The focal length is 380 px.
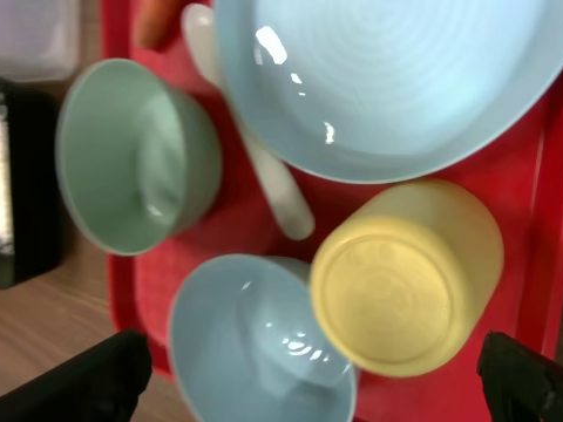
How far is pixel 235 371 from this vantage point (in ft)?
0.829

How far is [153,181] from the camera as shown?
293mm

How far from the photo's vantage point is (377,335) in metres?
0.125

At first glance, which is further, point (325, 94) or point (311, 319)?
point (311, 319)

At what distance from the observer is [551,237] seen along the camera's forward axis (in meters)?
0.157

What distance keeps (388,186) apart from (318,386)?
13.2cm

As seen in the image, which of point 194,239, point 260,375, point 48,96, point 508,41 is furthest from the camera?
point 48,96

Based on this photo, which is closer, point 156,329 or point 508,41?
point 508,41

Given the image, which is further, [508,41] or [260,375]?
[260,375]

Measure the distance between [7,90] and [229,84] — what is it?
0.210m

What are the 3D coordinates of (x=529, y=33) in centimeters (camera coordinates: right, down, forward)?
(11.0, -7.9, 15.9)

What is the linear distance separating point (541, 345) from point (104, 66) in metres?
0.280

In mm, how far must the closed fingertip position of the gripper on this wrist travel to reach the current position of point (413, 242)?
48

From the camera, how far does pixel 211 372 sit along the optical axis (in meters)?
0.245

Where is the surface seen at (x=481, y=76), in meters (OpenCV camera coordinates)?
(0.094, -0.063, 0.171)

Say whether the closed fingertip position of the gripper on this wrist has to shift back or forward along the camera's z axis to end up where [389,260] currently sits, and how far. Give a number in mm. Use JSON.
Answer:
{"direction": "forward", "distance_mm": 26}

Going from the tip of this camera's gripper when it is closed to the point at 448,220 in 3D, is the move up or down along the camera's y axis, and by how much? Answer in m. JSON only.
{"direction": "up", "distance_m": 0.031}

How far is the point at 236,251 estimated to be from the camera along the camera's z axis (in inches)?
10.35

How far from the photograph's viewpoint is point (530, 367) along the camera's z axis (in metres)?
0.070

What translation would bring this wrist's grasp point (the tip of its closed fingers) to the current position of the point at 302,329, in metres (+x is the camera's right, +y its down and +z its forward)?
(0.006, 0.040, 0.145)

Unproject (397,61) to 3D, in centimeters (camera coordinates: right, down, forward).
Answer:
(6.0, -7.7, 19.1)

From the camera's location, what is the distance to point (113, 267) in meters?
0.311

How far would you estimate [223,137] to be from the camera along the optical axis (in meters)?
0.256

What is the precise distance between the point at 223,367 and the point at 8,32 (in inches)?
11.23

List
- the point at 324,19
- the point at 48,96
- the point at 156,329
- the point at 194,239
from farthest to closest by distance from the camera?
the point at 48,96 > the point at 156,329 > the point at 194,239 > the point at 324,19

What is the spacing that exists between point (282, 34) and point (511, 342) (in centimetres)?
20.0

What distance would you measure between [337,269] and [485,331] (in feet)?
0.353
